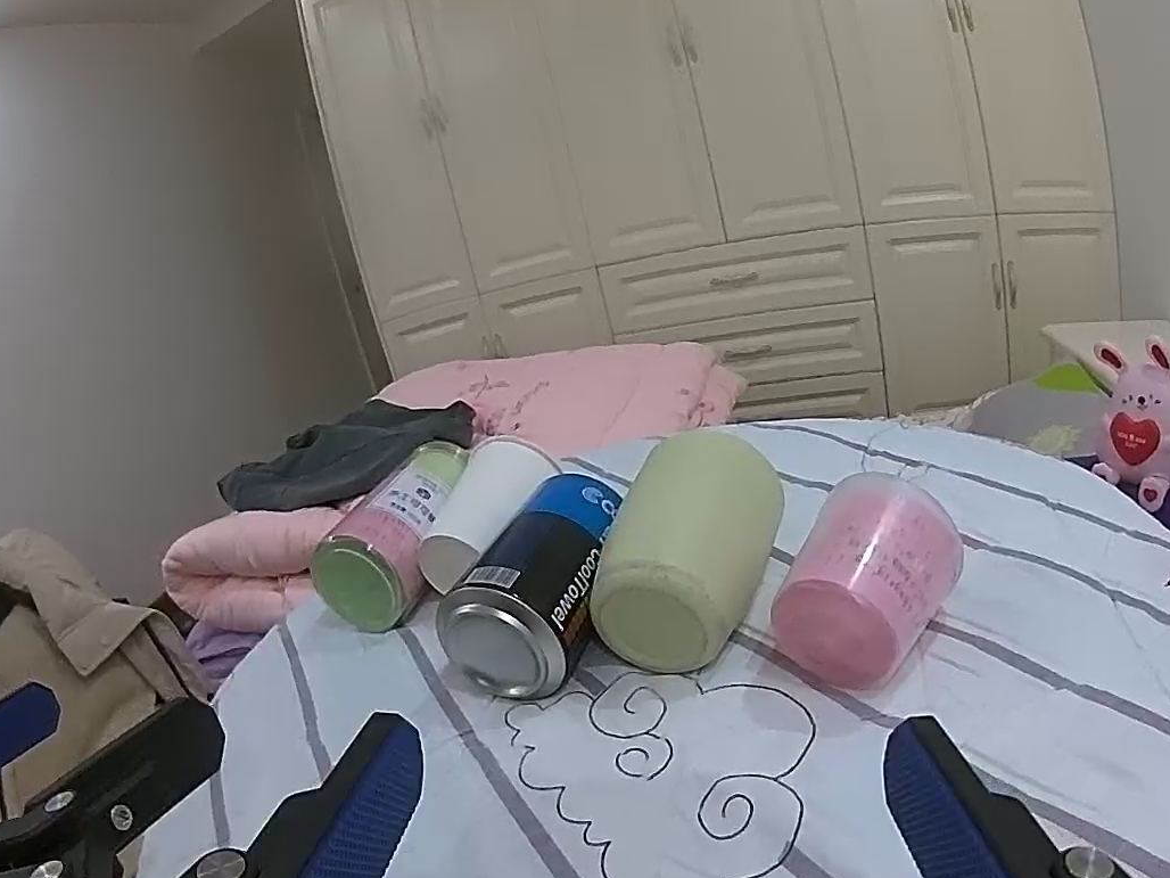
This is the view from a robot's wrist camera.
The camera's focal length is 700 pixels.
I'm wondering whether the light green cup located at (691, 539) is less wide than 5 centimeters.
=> no
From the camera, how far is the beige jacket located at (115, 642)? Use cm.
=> about 69.6 centimeters
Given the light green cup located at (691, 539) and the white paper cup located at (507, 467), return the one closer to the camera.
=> the light green cup
